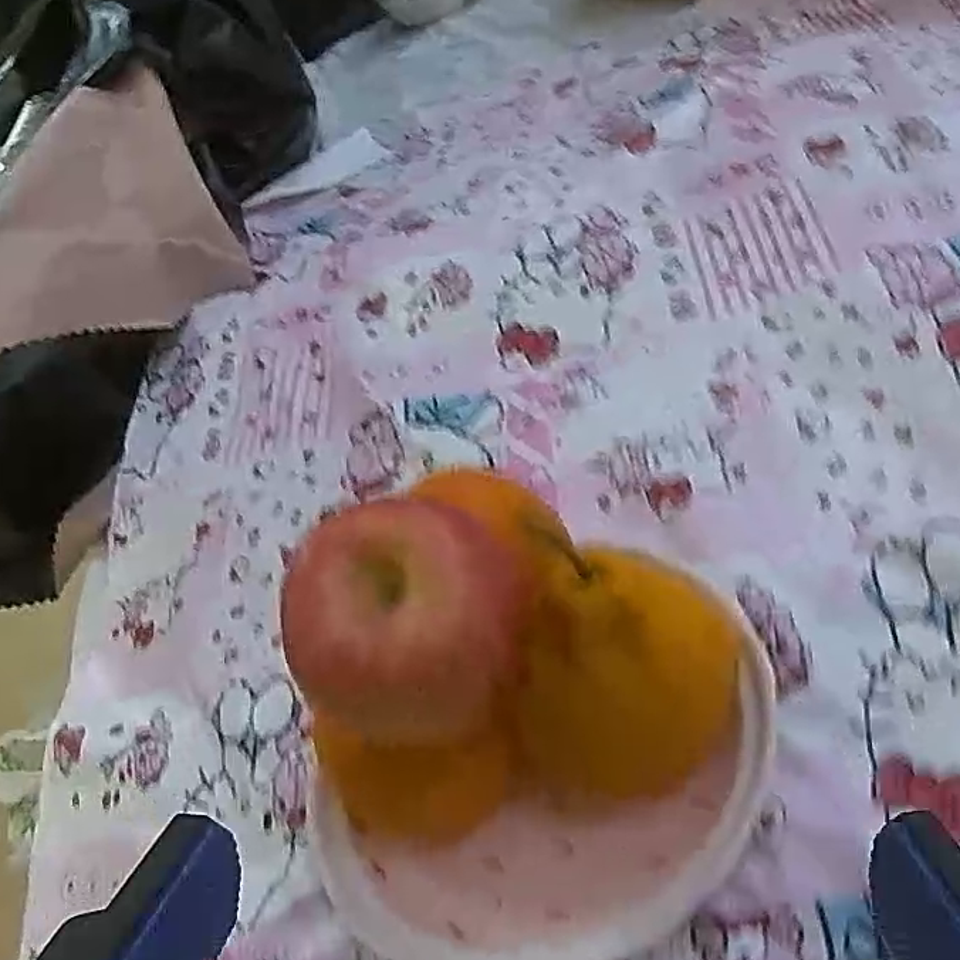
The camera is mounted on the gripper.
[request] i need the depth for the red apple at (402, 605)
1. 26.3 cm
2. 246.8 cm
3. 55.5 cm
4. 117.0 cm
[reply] 1
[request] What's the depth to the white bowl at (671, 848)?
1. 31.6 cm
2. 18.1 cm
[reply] 1
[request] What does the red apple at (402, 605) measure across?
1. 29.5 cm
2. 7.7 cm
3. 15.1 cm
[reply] 2
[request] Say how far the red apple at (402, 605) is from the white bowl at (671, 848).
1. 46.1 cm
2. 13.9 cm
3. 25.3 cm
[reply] 2
